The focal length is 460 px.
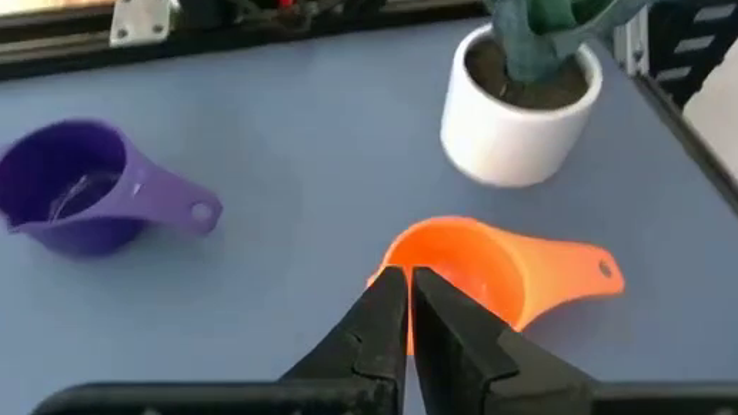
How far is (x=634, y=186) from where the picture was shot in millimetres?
344

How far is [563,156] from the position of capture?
12.98 inches

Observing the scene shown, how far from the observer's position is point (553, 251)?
26.1 cm

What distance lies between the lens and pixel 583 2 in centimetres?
24.3

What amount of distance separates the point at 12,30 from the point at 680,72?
72.9 centimetres

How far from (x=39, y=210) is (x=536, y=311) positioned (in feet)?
1.047

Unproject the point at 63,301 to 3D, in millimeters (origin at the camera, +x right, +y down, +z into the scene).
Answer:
(-193, 60, 288)

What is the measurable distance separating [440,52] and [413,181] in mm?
152

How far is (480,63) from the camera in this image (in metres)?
0.320

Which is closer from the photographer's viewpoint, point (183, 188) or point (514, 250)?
point (514, 250)

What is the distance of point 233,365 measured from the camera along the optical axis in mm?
269

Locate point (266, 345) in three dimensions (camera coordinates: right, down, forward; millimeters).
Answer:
(-61, 83, 275)

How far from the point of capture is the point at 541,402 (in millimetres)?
44

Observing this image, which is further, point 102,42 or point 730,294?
point 102,42

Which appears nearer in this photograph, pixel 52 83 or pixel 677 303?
pixel 677 303

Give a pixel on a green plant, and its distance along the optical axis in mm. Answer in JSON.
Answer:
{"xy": [543, 13], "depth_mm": 246}

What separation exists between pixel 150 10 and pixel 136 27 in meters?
0.026

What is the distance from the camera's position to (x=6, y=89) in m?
0.392
